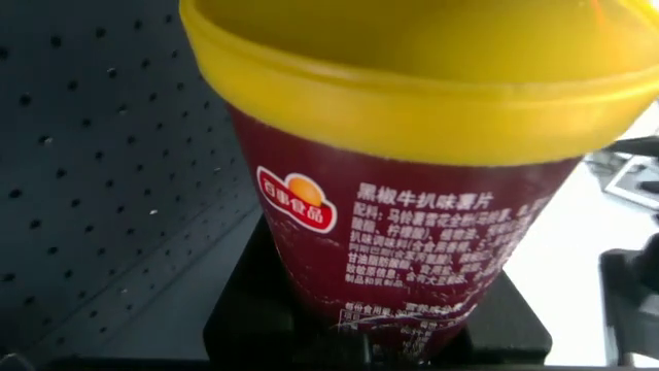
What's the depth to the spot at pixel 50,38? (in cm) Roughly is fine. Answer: Roughly 17 centimetres
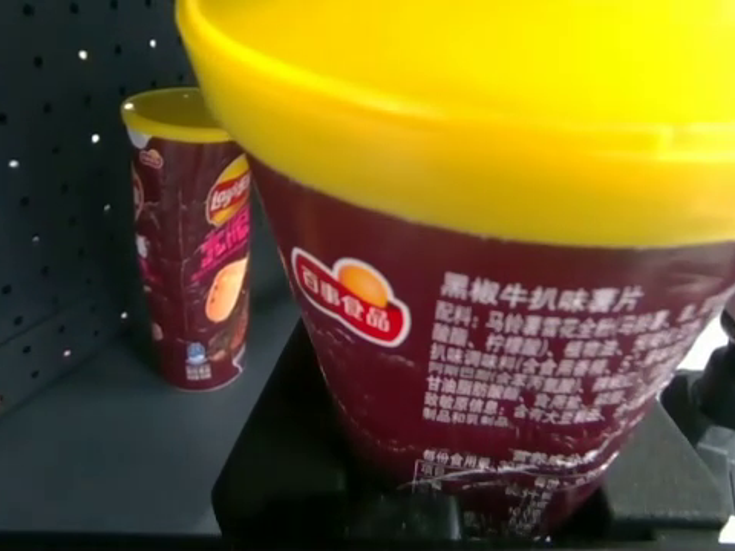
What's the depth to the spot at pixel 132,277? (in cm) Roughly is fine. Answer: Roughly 39 centimetres
